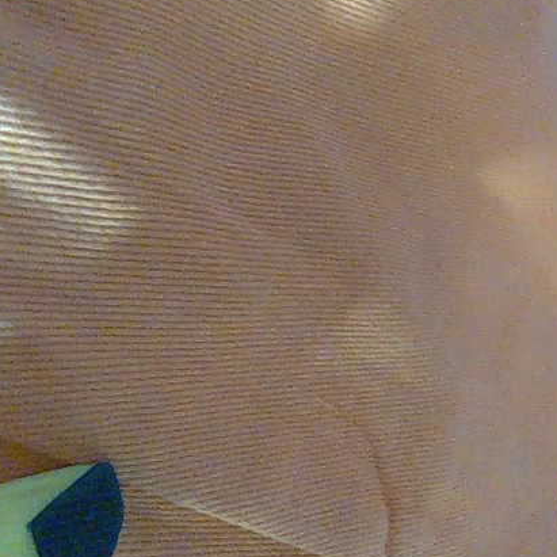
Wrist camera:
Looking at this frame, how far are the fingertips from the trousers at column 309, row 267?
roughly 51 mm

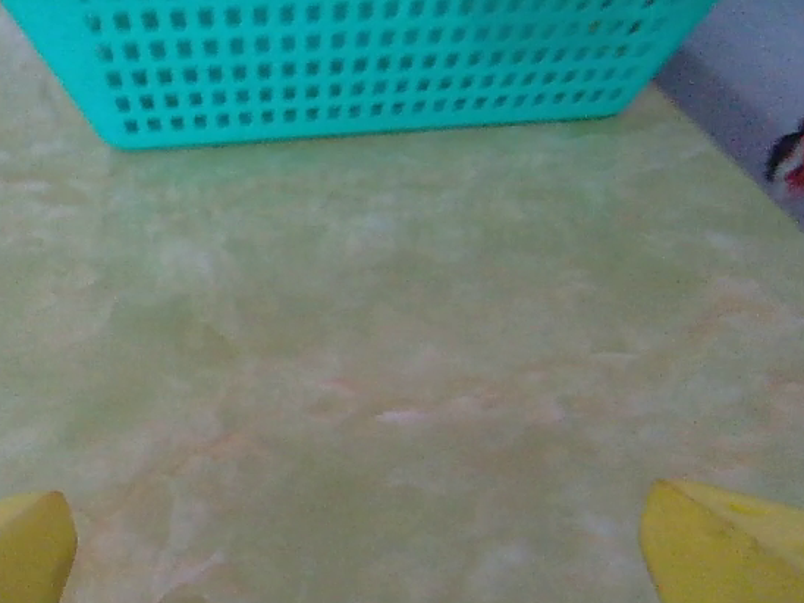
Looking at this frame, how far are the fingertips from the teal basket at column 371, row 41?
roughly 206 mm

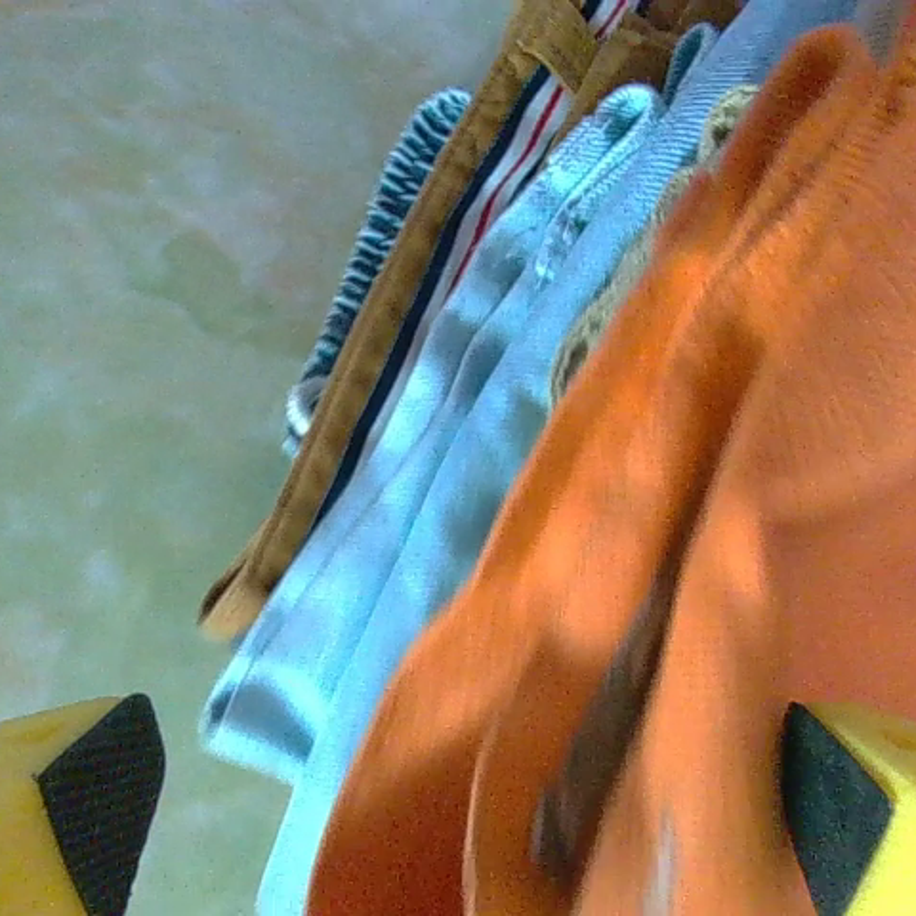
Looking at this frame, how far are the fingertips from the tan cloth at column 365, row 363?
roughly 104 mm

